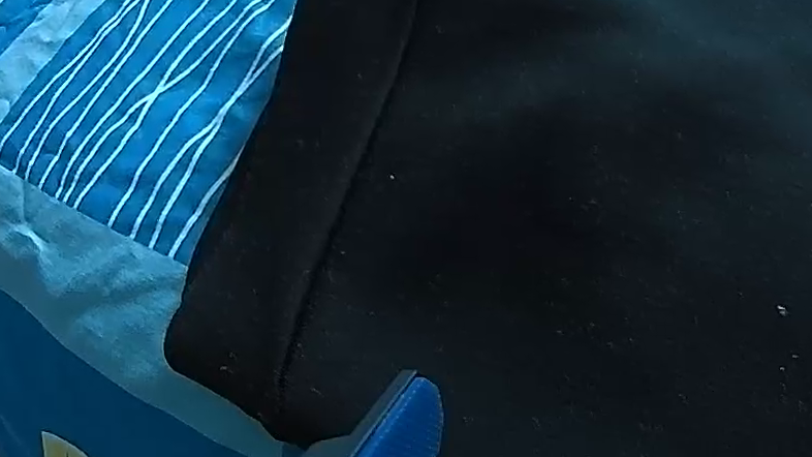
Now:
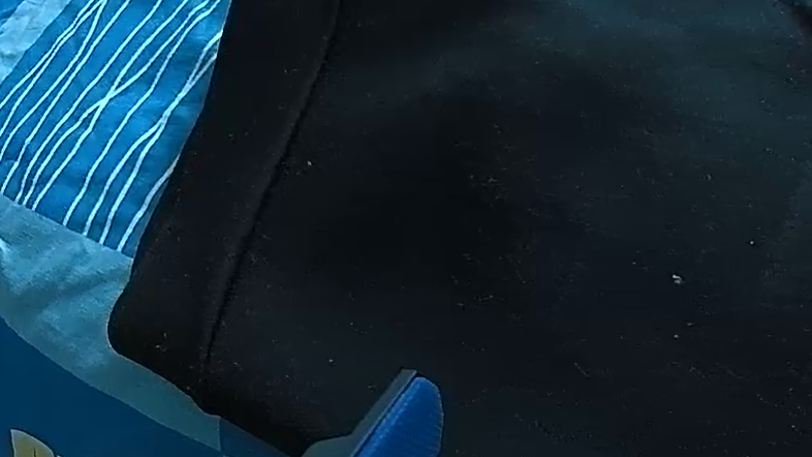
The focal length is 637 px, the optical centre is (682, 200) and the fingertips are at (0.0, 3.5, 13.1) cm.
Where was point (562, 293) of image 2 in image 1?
[660, 321]
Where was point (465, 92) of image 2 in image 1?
[556, 109]
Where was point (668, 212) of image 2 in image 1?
[767, 240]
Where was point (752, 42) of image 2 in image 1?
out of view
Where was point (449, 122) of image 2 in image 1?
[539, 138]
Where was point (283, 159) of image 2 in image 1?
[359, 172]
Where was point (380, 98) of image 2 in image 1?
[463, 109]
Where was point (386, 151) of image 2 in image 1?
[472, 166]
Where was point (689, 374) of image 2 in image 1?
[789, 407]
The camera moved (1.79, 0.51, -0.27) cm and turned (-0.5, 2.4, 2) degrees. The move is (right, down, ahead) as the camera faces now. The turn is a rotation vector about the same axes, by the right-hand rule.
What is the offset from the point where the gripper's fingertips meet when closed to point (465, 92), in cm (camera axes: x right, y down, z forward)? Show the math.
Same point in image 1: (556, 109)
Lens distortion: too large to triangulate
Estimated depth ≈ 16.1 cm
Right of the camera ≈ -5.8 cm
Down from the camera ≈ -2.9 cm
Offset = (right, down, depth) - fingertips = (-5.8, -2.9, 16.1) - (0.0, 3.5, 13.1) = (-5.8, -6.4, 3.0) cm
Between the fingers? no
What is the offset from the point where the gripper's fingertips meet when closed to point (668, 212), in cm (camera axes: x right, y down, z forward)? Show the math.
Same point in image 1: (767, 240)
Lens distortion: small
Corrected for the turn = (767, 240) rotated by (0.5, -2.4, -2) degrees = (741, 232)
Disparity in x = 741 - 668 = 73 px
Pixels from centre = 741 - 682 = 59 px
Depth = (focal length × move right - pixels from centre × move ahead) / disparity = (637 × 1.79 - 59 × (-0.27)) / 73 = (1140.23 - (-15.93)) / 73 = 1156.16 / 73 = 15.8 cm
Right of the camera = (x - centre x) × depth / focal length = (668 - 682) × 15.8 / 637 = -0.3 cm
Down from the camera = (y - centre y) × depth / focal length = (212 - 200) × 15.8 / 637 = 0.3 cm
Offset = (right, down, depth) - fingertips = (-0.3, 0.3, 15.8) - (0.0, 3.5, 13.1) = (-0.3, -3.2, 2.7) cm
Between the fingers? no
